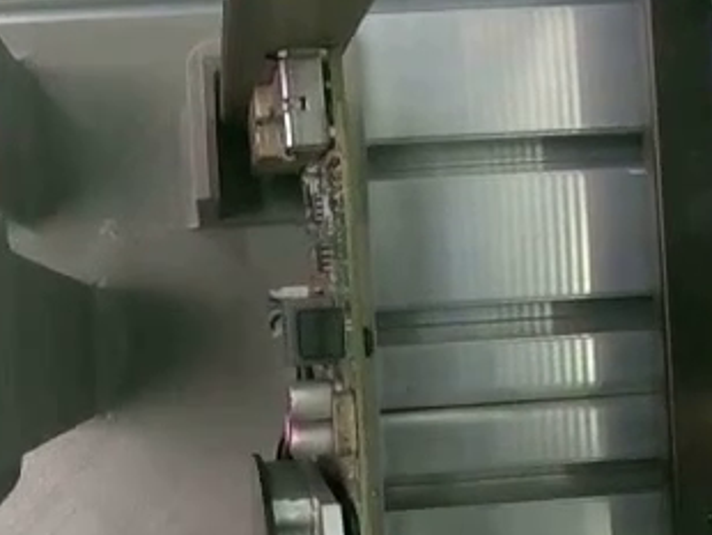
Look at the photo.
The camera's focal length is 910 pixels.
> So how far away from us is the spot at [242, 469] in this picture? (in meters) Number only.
0.206
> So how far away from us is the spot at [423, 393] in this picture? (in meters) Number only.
0.219
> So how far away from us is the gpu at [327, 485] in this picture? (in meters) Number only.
0.144
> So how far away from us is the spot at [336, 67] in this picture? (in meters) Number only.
0.134
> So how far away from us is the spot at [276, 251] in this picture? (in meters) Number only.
0.211
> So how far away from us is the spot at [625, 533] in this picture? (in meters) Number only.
0.222
